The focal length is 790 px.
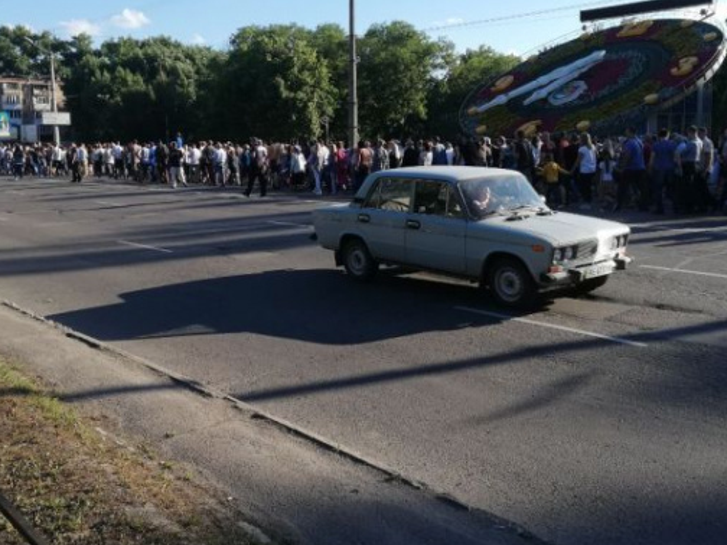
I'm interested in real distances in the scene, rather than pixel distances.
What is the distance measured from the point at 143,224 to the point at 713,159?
13301 mm

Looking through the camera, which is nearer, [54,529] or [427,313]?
[54,529]

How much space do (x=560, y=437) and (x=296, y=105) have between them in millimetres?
57009

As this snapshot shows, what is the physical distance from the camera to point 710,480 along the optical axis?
16.5 feet

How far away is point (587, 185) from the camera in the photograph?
19.9 meters

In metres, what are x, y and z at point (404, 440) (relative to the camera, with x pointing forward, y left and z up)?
(5.75, -0.29, -1.20)

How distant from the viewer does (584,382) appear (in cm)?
685

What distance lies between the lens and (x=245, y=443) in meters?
5.70

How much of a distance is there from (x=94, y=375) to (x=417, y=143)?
19474mm

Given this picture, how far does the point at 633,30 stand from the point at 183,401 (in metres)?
45.1

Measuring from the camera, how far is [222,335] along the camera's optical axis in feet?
28.5

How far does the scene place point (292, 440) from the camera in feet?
18.9

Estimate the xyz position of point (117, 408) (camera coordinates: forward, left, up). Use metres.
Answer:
(6.41, 2.00, -1.10)

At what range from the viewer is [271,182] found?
2948 centimetres

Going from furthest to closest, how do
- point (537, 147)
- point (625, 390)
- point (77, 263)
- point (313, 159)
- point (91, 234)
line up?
point (313, 159)
point (537, 147)
point (91, 234)
point (77, 263)
point (625, 390)

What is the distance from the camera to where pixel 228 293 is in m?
10.8

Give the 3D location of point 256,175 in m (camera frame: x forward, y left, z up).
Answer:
(26.87, 3.69, 3.35)

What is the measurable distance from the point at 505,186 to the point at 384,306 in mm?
2241

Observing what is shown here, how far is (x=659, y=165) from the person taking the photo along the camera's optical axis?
59.0 feet

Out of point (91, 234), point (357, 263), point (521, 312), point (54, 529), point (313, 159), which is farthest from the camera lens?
point (313, 159)

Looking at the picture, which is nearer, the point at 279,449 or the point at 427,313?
the point at 279,449

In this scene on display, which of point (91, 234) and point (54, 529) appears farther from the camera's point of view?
point (91, 234)

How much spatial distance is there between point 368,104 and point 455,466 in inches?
2642
